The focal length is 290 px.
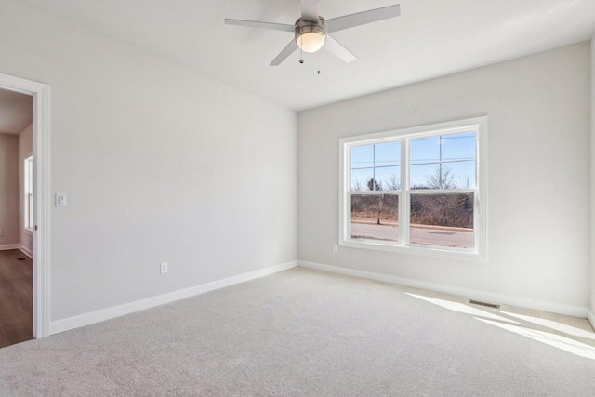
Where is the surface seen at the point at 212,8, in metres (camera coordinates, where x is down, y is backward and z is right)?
(-1.58, -2.46, -0.71)

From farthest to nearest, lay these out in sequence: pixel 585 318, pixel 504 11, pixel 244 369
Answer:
pixel 585 318 > pixel 504 11 > pixel 244 369

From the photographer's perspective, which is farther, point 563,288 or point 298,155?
point 298,155

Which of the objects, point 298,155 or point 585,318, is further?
point 298,155

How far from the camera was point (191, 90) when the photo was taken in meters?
3.63

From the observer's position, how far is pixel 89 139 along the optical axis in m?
2.82

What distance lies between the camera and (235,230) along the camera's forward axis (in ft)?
13.8

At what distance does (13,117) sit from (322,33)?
643 cm

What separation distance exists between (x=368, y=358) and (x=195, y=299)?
2156mm

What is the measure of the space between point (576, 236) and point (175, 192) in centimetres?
435

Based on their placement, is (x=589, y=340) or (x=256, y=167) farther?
(x=256, y=167)

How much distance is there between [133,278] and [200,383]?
5.55 ft

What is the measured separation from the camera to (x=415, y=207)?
13.5ft

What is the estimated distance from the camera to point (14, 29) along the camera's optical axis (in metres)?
2.39

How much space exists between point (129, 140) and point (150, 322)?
185cm

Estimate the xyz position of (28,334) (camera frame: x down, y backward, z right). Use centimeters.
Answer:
(120, -261, -239)

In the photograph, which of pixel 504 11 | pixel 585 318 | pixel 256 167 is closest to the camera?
pixel 504 11

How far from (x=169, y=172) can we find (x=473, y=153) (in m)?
3.70

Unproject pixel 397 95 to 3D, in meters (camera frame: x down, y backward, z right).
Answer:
(-1.46, -4.16, 1.41)

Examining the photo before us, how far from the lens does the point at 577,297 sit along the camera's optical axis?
119 inches

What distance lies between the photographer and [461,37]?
2.87m

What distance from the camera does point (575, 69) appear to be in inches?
118

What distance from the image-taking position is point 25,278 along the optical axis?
4.40 m
